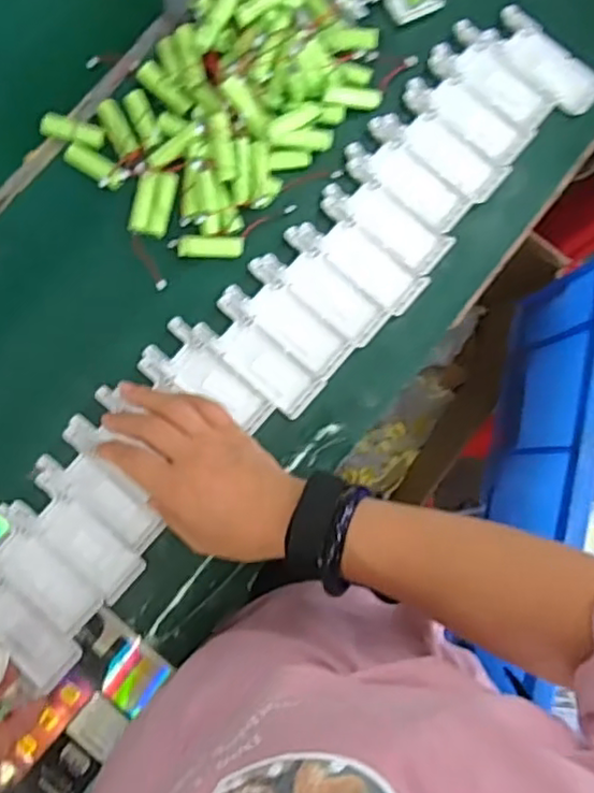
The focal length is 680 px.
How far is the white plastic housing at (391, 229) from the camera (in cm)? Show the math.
Endpoints: (343, 196), (437, 263)
Real size ≈ 9.4 cm
Size in pixels = sqrt((437 - 343)^2 + (263 - 196)^2) = 115 px
Depth = focal length * real size / size in pixels = 680 * 9.4 / 115 = 55.6 cm
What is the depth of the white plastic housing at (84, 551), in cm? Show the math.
Endpoints: (46, 507), (130, 586)
Real size ≈ 8.7 cm
Size in pixels = sqrt((130 - 46)^2 + (586 - 507)^2) = 115 px
Depth = focal length * real size / size in pixels = 680 * 8.7 / 115 = 51.4 cm
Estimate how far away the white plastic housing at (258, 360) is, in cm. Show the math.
Endpoints: (218, 302), (318, 393)
Real size ≈ 10.6 cm
Size in pixels = sqrt((318 - 218)^2 + (393 - 302)^2) = 135 px
Depth = focal length * real size / size in pixels = 680 * 10.6 / 135 = 53.4 cm
